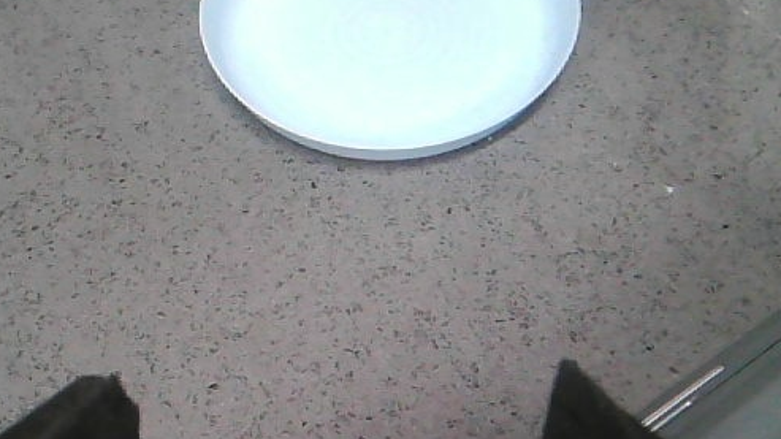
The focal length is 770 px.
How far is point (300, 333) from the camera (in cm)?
31.5
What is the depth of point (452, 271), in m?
0.326
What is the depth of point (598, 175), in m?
0.346
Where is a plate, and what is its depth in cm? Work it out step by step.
Pixel: (380, 35)
Opposite edges: (201, 36), (575, 36)
Size in the image = 575 - 201 = 374 px
Actual size ≈ 17.8 cm
Depth = focal length * actual size / size in the image = 770 * 17.8 / 374 = 36.6 cm
